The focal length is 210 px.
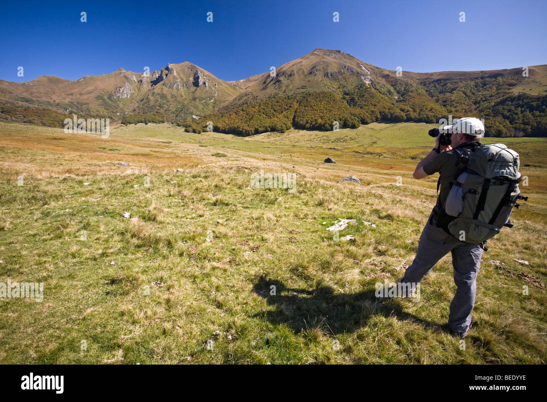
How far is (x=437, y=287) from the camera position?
5.97 m

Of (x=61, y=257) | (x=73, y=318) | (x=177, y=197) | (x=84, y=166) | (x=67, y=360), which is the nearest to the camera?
(x=67, y=360)

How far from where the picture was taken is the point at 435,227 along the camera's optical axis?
463cm

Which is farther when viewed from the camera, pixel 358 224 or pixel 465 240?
pixel 358 224

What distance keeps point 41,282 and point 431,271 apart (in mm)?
11531

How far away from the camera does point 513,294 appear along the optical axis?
5.99 m

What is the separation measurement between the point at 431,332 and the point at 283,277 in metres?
3.65

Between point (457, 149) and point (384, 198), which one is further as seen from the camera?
point (384, 198)

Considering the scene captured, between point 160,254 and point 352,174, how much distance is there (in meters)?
50.7

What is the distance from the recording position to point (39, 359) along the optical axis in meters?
3.62

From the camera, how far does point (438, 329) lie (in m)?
4.51

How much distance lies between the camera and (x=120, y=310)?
468 centimetres

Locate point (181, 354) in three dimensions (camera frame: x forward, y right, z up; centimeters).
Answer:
(381, -172, -285)

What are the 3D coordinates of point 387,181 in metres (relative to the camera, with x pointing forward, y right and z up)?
(45.03, 25.08, 4.29)

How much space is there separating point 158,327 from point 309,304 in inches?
137

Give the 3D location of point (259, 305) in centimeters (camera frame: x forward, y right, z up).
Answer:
(512, -34, -262)

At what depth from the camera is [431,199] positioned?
29375 mm

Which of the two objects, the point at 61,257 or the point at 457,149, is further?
the point at 61,257

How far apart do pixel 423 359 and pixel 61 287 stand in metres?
8.55

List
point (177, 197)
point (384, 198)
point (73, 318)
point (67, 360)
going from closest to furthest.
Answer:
1. point (67, 360)
2. point (73, 318)
3. point (177, 197)
4. point (384, 198)

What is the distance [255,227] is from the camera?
377 inches

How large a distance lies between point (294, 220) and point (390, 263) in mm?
4795

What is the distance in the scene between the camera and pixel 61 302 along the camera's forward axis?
193 inches
